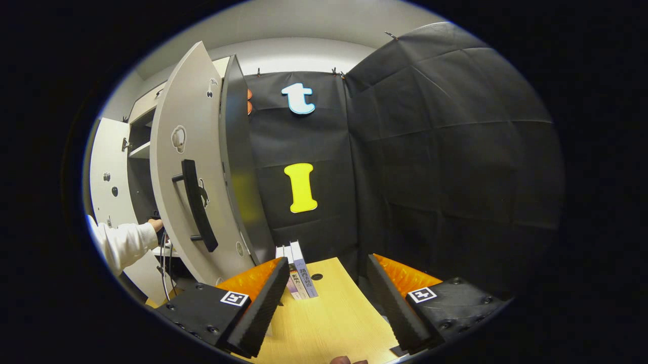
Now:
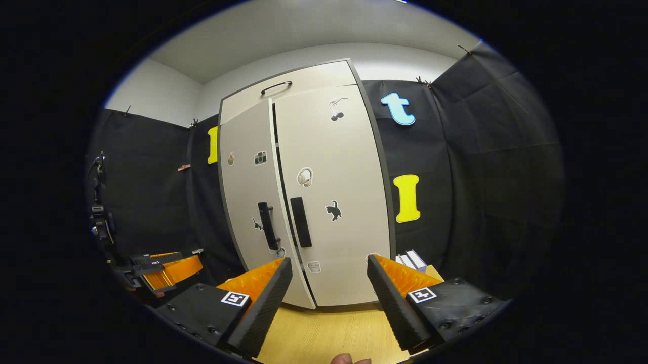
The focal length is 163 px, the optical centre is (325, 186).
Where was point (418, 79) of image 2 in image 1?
[333, 70]
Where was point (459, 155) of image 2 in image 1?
[361, 143]
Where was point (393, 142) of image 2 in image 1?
[286, 131]
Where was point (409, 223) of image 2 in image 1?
[306, 213]
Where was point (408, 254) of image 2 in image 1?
[291, 245]
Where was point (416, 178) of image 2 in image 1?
[310, 166]
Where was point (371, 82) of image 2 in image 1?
[278, 73]
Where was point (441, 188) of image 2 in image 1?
[341, 177]
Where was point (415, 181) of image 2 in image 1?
[309, 170]
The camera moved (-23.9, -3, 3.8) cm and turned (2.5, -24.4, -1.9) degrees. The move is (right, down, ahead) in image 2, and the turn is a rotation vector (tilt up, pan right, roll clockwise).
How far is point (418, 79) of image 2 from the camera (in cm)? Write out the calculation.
In image 1: (333, 70)
Lens distortion: too large to triangulate
Depth by eye ≈ 86.9 cm
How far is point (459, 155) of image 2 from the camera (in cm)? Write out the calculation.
In image 1: (361, 143)
Lens distortion: too large to triangulate
Depth by eye ≈ 76.4 cm
